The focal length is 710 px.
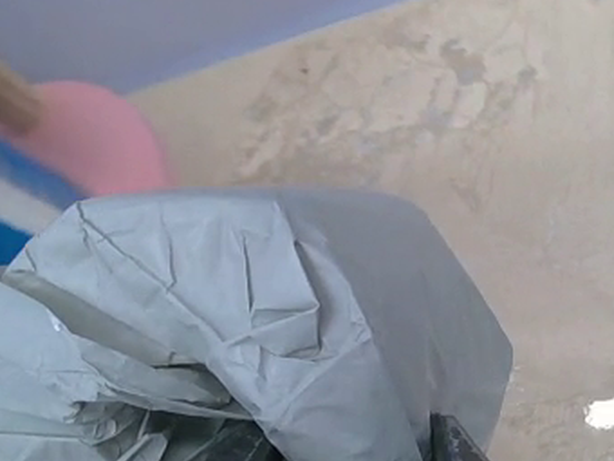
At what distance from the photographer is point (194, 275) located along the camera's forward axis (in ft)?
0.413

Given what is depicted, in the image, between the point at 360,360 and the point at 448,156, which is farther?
the point at 448,156

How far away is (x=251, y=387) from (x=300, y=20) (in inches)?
22.52

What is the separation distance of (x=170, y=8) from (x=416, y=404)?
57.4 cm

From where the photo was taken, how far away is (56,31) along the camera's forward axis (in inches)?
25.83

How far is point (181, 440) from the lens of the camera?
0.136 metres

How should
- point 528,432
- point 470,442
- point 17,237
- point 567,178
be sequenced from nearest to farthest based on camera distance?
point 470,442 → point 17,237 → point 528,432 → point 567,178

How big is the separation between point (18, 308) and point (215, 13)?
21.60 inches

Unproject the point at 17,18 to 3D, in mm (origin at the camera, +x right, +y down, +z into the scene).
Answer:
(-238, -173, 641)

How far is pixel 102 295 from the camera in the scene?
0.437 feet

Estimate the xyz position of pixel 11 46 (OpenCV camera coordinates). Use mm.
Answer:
(-254, -158, 669)

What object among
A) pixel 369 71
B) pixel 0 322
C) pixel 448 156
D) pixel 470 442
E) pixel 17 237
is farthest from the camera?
pixel 369 71

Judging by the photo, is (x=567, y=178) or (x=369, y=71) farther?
(x=369, y=71)

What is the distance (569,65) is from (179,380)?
497 mm

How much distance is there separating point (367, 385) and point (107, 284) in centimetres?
5.1

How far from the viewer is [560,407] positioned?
1.505 feet

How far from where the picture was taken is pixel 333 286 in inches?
4.71

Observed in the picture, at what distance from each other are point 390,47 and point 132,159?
28.3 cm

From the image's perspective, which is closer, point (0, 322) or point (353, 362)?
point (353, 362)

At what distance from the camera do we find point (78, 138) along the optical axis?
0.433 meters

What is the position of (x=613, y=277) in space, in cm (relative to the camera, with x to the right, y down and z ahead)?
(21.6, 3.2, 47.5)

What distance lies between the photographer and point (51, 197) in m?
0.345

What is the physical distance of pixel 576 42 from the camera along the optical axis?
546 mm
